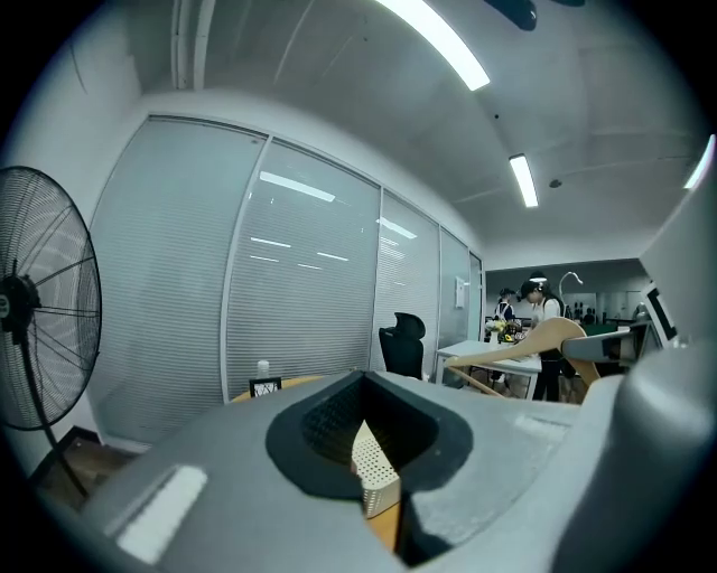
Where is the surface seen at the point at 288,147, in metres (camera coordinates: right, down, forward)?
(-0.535, -1.083, 1.016)

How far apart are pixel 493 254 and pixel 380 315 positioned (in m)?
3.093

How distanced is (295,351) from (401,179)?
2.003 metres

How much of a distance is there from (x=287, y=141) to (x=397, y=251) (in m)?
1.326

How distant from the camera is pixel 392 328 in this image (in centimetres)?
121.2

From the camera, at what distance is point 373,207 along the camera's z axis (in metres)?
1.440

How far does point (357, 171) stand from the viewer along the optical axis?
1.331 m

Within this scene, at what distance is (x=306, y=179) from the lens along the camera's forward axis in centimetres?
109.9

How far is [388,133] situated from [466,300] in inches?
104.18

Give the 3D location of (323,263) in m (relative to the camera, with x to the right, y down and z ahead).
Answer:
(-0.246, -0.173, 1.159)

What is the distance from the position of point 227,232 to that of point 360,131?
165.3 centimetres

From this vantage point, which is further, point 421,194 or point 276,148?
point 421,194

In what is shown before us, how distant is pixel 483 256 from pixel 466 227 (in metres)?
0.897

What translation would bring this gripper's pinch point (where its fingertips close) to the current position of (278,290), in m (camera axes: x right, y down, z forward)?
(-0.502, -0.040, 0.876)

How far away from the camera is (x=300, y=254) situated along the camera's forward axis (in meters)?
1.072

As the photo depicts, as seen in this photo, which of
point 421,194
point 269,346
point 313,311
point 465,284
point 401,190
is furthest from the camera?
point 465,284

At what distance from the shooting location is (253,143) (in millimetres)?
876

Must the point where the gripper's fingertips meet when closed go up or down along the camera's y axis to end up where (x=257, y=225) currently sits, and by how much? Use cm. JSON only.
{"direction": "up", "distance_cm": 44.2}

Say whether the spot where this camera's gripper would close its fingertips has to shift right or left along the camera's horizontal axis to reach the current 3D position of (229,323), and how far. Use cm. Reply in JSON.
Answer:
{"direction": "left", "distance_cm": 74.5}

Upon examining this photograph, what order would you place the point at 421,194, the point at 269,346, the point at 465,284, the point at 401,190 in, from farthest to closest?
the point at 465,284 → the point at 421,194 → the point at 401,190 → the point at 269,346

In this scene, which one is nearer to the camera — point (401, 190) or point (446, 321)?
point (401, 190)

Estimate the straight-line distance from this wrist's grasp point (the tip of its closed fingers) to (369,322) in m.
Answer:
1.272

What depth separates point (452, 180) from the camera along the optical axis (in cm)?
244.0

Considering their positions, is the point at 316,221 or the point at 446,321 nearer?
the point at 316,221

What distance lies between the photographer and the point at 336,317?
1199mm

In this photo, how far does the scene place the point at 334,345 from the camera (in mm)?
1178

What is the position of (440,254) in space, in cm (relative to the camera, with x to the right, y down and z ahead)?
(106.0, -43.4, 202.9)
